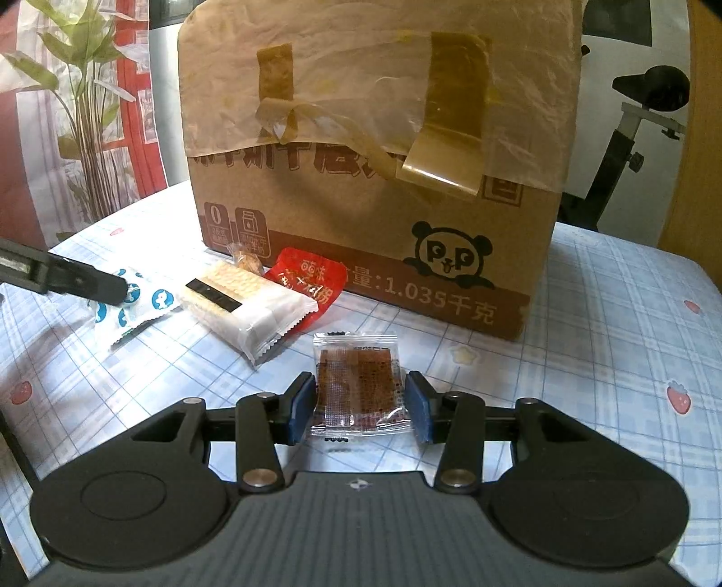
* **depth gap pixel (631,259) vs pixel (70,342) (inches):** 4
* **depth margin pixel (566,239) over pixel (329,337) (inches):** 5
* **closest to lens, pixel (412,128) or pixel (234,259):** pixel (412,128)
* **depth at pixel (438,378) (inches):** 7
